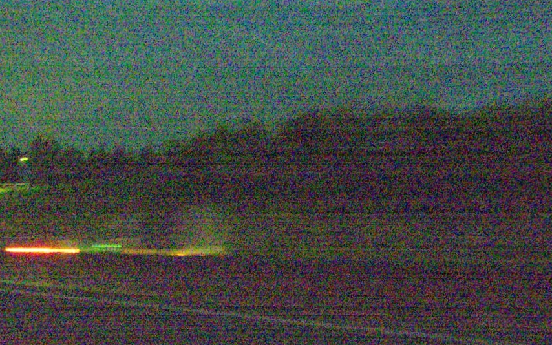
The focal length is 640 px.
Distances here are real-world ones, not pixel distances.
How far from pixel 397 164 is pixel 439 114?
363 inches

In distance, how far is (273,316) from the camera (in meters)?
10.7

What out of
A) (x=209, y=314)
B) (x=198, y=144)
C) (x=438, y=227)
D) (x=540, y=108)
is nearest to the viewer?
(x=209, y=314)

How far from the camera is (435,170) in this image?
38420mm

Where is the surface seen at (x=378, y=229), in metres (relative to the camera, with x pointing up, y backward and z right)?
(-3.40, -39.12, 6.19)

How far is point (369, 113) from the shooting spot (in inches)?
1929

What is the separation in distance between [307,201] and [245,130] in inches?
498

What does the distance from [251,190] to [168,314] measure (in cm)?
3928

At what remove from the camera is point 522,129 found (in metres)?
36.9

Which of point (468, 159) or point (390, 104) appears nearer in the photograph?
point (468, 159)

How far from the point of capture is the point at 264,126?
6008cm

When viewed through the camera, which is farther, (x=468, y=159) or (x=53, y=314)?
(x=468, y=159)

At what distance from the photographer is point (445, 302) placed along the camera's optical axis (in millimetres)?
9893

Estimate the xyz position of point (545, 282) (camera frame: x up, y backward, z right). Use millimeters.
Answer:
(-1500, -9087, 3780)

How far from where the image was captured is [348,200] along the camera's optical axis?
143 ft

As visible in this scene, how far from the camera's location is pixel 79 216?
208 feet

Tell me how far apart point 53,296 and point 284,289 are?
19.9 ft

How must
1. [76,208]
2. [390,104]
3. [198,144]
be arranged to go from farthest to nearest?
1. [76,208]
2. [198,144]
3. [390,104]

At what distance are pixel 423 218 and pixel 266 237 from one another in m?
10.7

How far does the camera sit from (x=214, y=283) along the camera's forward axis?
13125 millimetres

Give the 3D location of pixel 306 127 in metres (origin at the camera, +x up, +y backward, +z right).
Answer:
(3.19, -48.33, 2.21)

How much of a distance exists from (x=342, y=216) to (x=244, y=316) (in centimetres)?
3194

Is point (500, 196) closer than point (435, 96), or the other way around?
point (500, 196)
